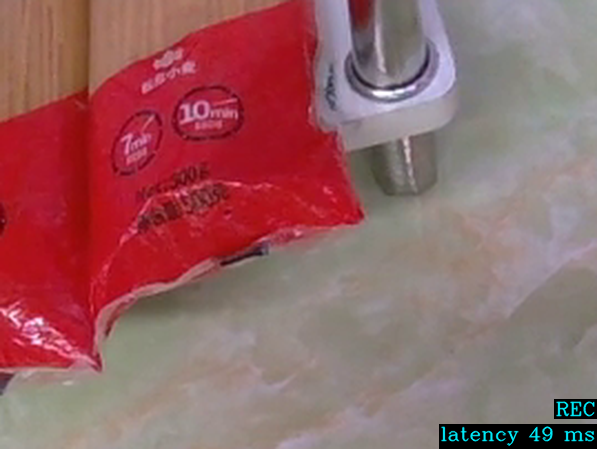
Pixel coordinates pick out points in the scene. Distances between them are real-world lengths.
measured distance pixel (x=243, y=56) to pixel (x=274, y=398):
12.4 cm
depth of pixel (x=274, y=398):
31.5 cm
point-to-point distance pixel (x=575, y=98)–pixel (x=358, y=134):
11.2 cm
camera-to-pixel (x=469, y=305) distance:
31.9 cm
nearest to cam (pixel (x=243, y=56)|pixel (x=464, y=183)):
Pixel (x=243, y=56)
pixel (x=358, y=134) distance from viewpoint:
29.7 cm
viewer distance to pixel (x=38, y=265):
25.9 cm
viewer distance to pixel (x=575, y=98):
35.6 cm
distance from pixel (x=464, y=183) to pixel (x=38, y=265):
17.0 cm
